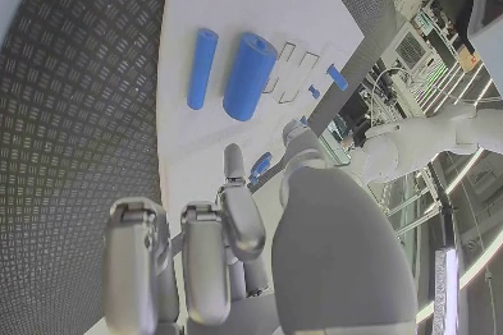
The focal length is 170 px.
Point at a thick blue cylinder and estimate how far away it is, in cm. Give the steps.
Location: (250, 74)
Edge pixels: (231, 116), (262, 39)
Apparent size = sqrt((262 - 231)**2 + (116 - 39)**2) = 83 px
Real size ~ 6.2 cm
Depth = focal length * real size / apparent size = 170 * 6.2 / 83 = 12.7 cm
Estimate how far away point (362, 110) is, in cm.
164.0
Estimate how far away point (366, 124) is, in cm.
160.6
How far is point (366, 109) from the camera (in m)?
1.600
